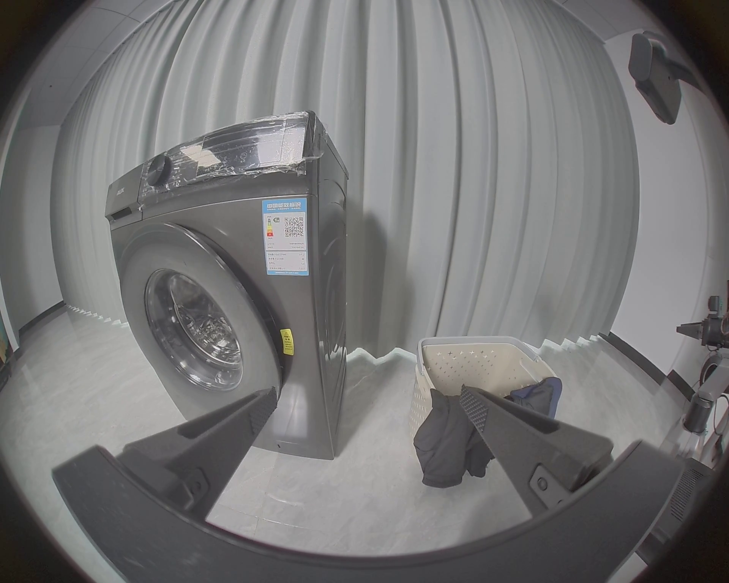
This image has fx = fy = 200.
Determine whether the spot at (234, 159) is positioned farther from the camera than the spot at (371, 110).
No.

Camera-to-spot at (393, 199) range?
About 0.709 metres.

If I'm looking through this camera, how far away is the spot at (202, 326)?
About 0.436 metres.

